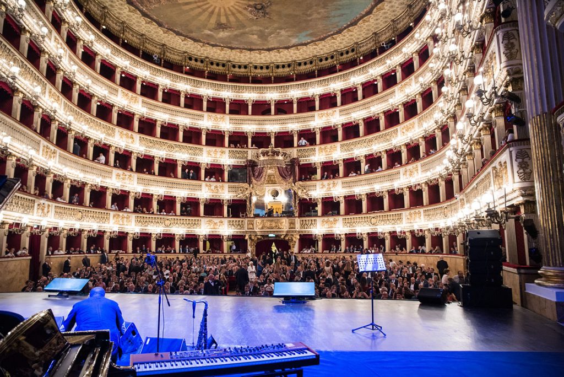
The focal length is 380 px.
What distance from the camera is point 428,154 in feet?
87.7

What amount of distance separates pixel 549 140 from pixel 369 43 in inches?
1084

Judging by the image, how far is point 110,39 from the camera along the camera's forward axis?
30.3 m

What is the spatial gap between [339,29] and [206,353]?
32588mm

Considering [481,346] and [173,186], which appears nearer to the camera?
[481,346]

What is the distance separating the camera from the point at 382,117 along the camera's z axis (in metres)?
31.1

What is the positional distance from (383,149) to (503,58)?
2007 cm

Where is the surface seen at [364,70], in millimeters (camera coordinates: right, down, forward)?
(7253, -10337, 32875)

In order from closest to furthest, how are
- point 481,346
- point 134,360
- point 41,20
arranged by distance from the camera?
1. point 134,360
2. point 481,346
3. point 41,20

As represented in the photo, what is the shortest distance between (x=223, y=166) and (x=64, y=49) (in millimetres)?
15679

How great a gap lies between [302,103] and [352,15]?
9613 mm

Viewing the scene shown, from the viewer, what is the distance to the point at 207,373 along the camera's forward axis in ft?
12.2

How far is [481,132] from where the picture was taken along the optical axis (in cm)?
1467

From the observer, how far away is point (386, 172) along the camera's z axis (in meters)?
29.5

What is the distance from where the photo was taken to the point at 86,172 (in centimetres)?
2569

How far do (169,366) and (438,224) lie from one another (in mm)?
22661

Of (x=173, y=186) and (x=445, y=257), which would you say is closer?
(x=445, y=257)

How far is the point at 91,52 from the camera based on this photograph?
1091 inches

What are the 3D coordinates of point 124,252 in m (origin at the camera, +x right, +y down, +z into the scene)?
(-11.79, 4.79, 28.08)

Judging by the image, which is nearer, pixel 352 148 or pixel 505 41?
pixel 505 41

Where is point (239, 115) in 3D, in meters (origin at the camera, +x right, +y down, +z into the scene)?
(-4.03, -6.99, 35.97)

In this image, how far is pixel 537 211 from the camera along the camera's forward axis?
9.60 metres

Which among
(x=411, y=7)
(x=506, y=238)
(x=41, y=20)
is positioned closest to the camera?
(x=506, y=238)
